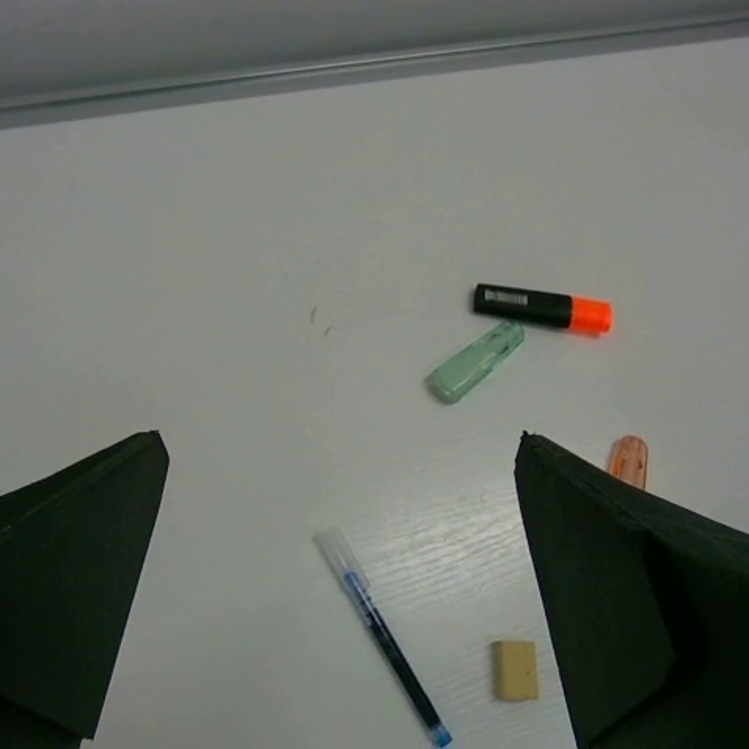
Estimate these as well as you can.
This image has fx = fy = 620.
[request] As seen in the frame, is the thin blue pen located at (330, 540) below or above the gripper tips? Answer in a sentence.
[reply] The thin blue pen located at (330, 540) appears below the gripper tips in the frame.
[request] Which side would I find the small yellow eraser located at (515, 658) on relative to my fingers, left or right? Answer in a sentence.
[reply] Measured against the claw, the small yellow eraser located at (515, 658) lies right.
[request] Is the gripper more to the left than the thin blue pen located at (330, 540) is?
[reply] No
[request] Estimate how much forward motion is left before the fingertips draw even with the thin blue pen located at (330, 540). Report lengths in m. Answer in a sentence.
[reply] Along the gripper's pointing direction, the thin blue pen located at (330, 540) lies ahead of the fingertips by 0.089 meters.
